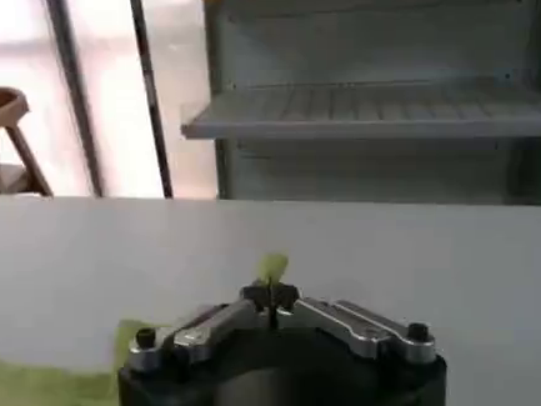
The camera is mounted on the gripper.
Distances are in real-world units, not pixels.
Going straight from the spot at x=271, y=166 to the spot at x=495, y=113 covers 68.1 centimetres.
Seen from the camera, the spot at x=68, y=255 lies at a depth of 38.1 centimetres.
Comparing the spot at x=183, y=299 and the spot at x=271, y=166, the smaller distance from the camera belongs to the spot at x=183, y=299.
